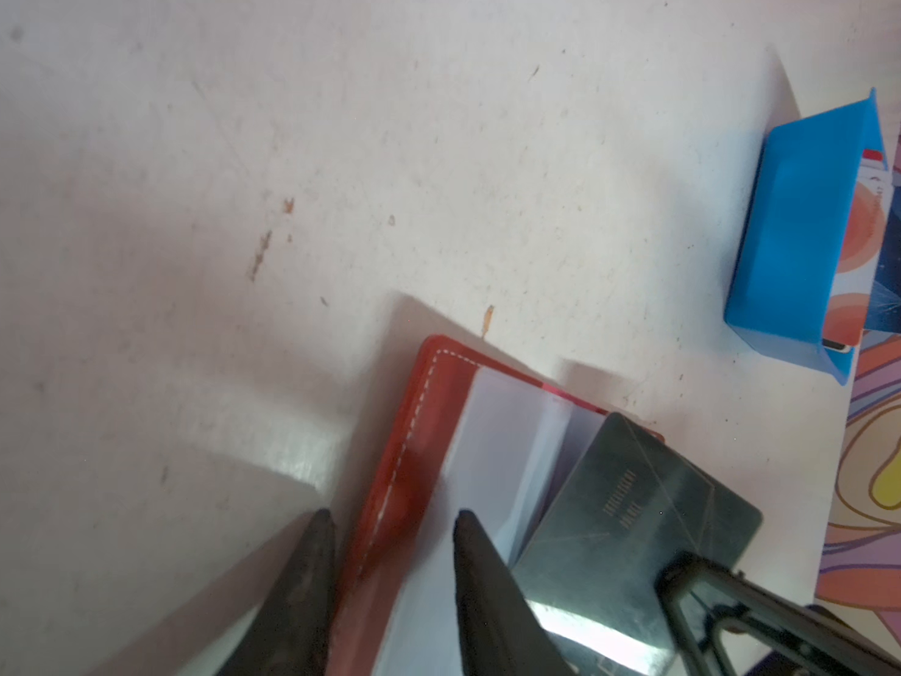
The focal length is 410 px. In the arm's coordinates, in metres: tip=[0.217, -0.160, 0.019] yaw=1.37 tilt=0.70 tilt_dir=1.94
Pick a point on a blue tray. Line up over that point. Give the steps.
Blue tray: pixel (794, 223)
Where the gripper would land: (389, 538)
Error right in the picture ~ 0.242 m
Error up in the picture ~ 0.076 m
Picture right, in the arm's axes = (cos(yaw), sin(yaw)) = (cos(1.37), sin(1.37)) = (0.199, 0.980)
Picture up, in the arm's axes = (-sin(yaw), cos(yaw)) = (-0.980, 0.199)
Move = error right * picture right + error up * picture up = 0.242 * (0.199, 0.980) + 0.076 * (-0.980, 0.199) = (-0.026, 0.252) m
Goal = tip + move = (0.217, -0.160) + (-0.026, 0.252) = (0.191, 0.092) m
Length of the move = sqrt((-0.026)**2 + 0.252**2) = 0.253 m
Lined up before moving (within 0.02 m)? 0.253 >= 0.02, so no
